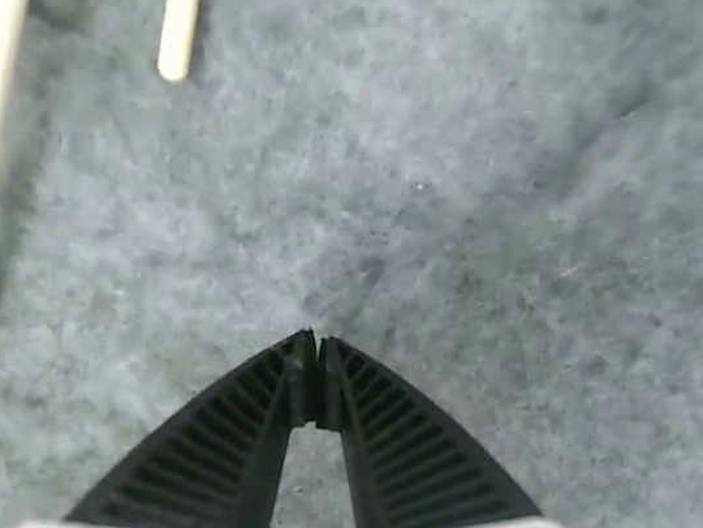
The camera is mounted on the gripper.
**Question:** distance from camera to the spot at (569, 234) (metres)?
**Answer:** 0.136

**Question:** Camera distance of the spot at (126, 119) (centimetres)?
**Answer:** 12.3

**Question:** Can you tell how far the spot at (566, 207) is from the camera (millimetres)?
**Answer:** 134

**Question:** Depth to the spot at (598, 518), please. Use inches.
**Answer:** 6.1

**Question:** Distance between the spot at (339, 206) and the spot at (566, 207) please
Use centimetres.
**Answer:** 5.2

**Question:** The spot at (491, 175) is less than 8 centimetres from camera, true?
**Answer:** no

